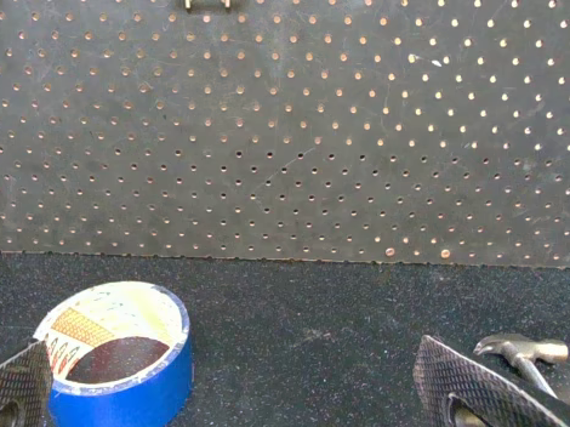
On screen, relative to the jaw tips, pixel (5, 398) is lower.
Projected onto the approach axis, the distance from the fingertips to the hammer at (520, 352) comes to 12 centimetres.
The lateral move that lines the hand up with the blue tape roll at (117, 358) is 9 centimetres to the left.
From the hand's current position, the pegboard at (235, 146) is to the left.
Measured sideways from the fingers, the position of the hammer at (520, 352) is 19 centimetres to the right.
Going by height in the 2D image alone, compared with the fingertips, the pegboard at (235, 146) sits higher.
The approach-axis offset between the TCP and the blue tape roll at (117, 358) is 10 centimetres.
